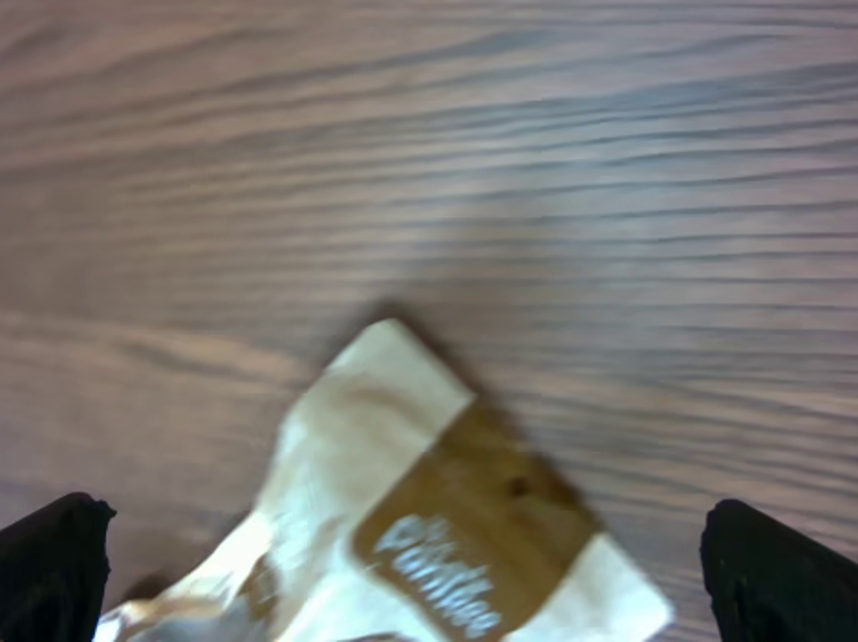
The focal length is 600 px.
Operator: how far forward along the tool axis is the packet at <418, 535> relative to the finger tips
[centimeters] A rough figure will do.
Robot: 7 cm
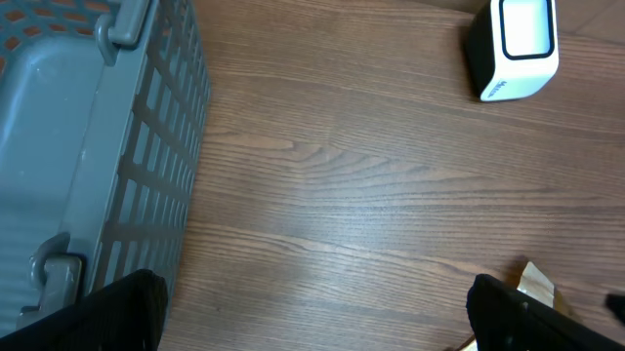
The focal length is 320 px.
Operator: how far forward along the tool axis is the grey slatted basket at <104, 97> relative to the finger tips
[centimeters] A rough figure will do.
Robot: 9 cm
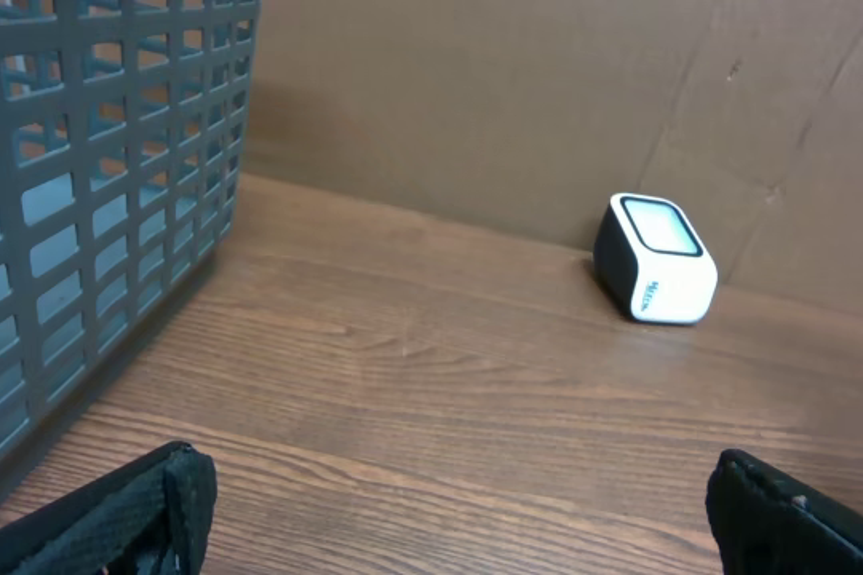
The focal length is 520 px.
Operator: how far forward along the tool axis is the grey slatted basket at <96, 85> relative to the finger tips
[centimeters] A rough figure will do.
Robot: 15 cm
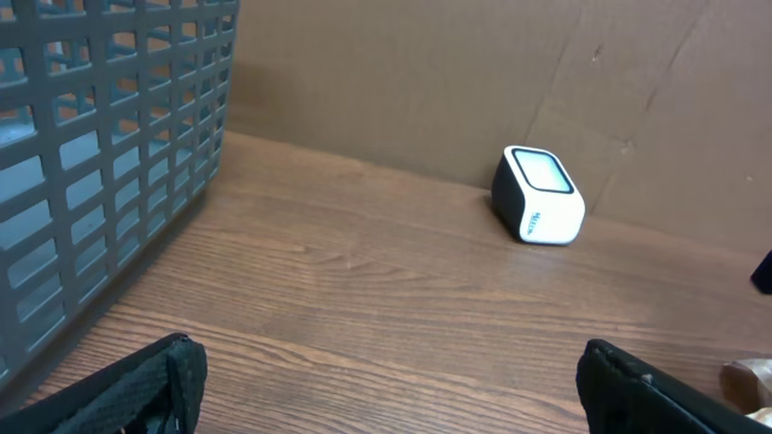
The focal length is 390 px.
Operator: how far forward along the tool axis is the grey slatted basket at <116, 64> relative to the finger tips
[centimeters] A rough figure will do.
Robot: 15 cm
